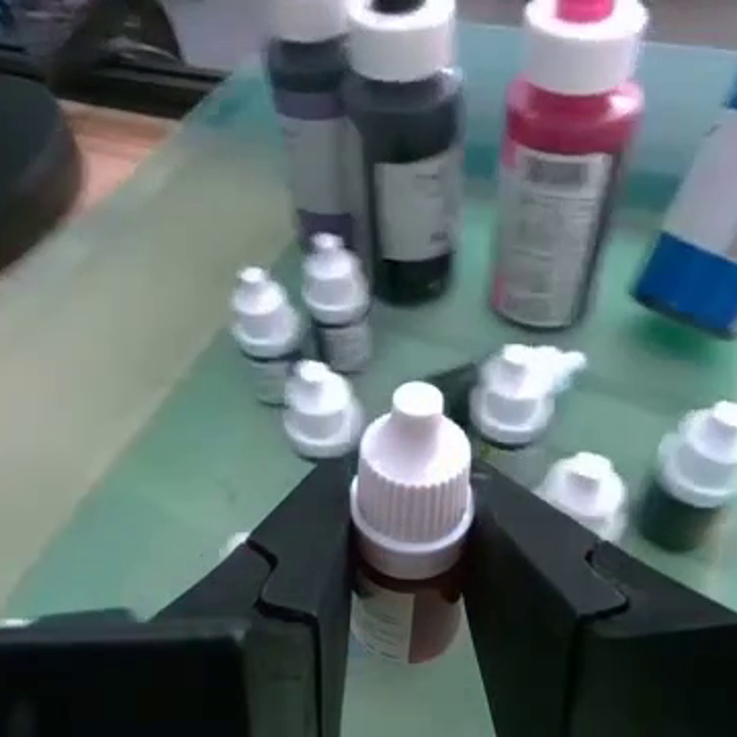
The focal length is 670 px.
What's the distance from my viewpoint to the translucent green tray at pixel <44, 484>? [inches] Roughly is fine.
About 8 in.
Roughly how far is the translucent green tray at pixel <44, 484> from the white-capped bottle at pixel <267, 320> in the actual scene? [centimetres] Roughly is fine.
Best guess: 9 cm.
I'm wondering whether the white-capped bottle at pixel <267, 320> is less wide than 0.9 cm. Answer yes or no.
no
